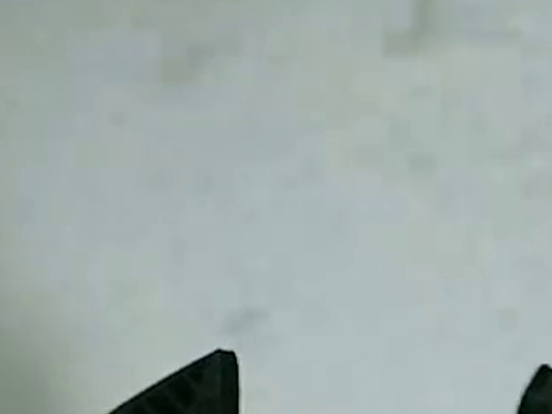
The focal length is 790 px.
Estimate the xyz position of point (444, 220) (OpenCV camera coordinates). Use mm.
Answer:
(56, 4, 264)

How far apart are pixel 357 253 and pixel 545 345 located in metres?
0.076

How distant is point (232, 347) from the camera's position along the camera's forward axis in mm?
254

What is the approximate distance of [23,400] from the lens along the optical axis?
0.804 feet

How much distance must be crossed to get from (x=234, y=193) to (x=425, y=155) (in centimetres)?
6.4

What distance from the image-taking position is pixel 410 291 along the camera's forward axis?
264 mm

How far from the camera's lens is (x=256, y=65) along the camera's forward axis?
0.249m

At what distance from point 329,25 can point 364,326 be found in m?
0.098

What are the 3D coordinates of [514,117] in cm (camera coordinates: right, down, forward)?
(7.8, -2.9, 26.6)

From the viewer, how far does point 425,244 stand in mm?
263

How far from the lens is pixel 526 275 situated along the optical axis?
27.1 centimetres

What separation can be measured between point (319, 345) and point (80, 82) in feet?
0.369

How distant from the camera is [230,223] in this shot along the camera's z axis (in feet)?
0.823

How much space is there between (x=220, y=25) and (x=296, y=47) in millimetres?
25

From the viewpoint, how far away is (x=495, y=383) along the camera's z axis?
27.2 cm

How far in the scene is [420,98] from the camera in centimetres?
25.9

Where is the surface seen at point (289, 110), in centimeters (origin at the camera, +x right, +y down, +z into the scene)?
(0.4, -3.0, 25.2)

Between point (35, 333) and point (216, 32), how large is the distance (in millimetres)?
109
